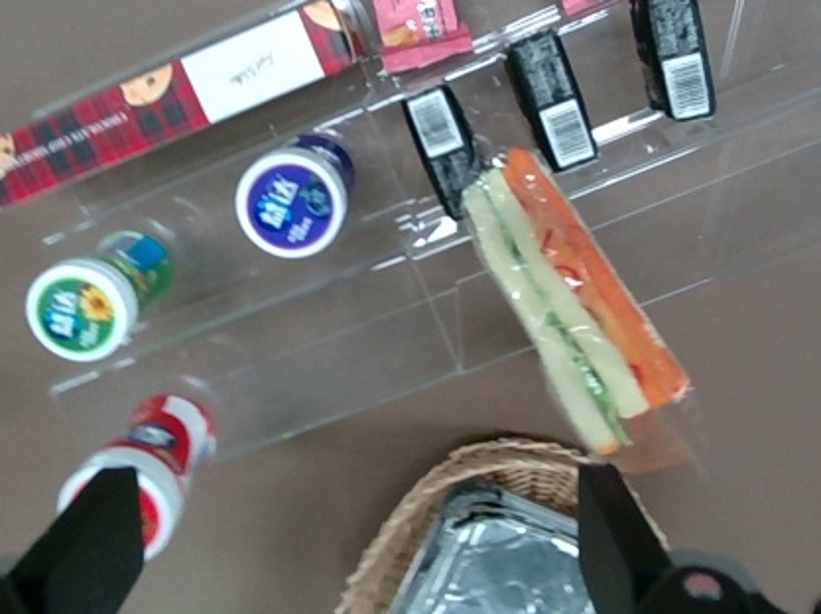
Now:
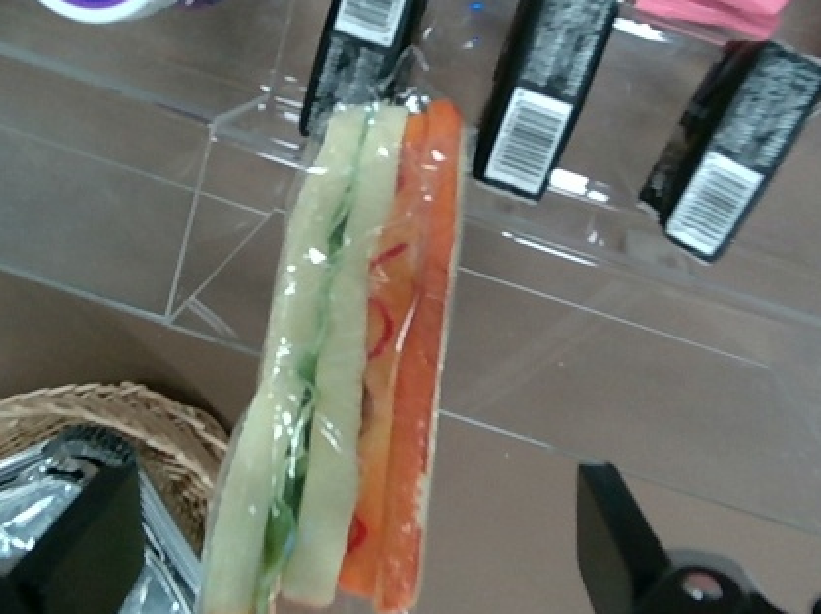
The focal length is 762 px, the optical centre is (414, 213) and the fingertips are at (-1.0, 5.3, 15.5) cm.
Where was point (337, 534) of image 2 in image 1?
[625, 375]
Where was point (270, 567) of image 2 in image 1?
[607, 411]
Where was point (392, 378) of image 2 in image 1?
[595, 292]
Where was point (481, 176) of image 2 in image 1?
[559, 168]
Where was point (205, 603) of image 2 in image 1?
[592, 444]
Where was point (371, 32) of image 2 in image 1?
[449, 145]
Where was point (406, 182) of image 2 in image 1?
[526, 201]
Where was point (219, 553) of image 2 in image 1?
[580, 419]
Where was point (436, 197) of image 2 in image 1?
[546, 196]
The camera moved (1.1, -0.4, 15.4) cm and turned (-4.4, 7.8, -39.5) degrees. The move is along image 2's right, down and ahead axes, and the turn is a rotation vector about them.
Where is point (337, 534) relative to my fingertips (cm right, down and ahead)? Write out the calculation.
In image 1: (625, 375)
Lens distortion: small
With the camera's turn undone = (625, 375) rotated by (4.4, -7.8, 39.5) degrees = (396, 376)
Parallax in y = 376 - 534 = -158 px
Pixels from centre = 376 - 213 = 163 px
Depth = (focal length · move down - pixels from centre · move ahead) / parallax = (762 · (-0.4) - 163 · 15.4) / (-158) = (-304.8 - 2510.2) / (-158) = -2815 / (-158) = 17.8 cm
Right of the camera = (x - centre x) · depth / focal length = (337 - 414) · 17.8 / 762 = -1.8 cm
Down from the camera = (y - centre y) · depth / focal length = (534 - 213) · 17.8 / 762 = 7.5 cm
From the fingertips = (right, down, depth) - fingertips = (-1.8, 7.5, 17.8) - (-1.0, 5.3, 15.5) = (-0.8, 2.2, 2.3) cm
Would the fingertips close on that exact spot? no
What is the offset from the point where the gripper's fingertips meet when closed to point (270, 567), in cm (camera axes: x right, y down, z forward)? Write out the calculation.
In image 1: (607, 411)
Lens distortion: small
With the camera's turn undone = (607, 411) rotated by (4.4, -7.8, 39.5) degrees = (361, 393)
Parallax in y = 393 - 567 = -174 px
Pixels from centre = 393 - 213 = 180 px
Depth = (focal length · move down - pixels from centre · move ahead) / parallax = (762 · (-0.4) - 180 · 15.4) / (-174) = (-304.8 - 2772) / (-174) = -3076.8 / (-174) = 17.7 cm
Right of the camera = (x - centre x) · depth / focal length = (270 - 414) · 17.7 / 762 = -3.3 cm
Down from the camera = (y - centre y) · depth / focal length = (567 - 213) · 17.7 / 762 = 8.2 cm
From the fingertips = (right, down, depth) - fingertips = (-3.3, 8.2, 17.7) - (-1.0, 5.3, 15.5) = (-2.3, 2.9, 2.2) cm
Would the fingertips close on that exact spot? no
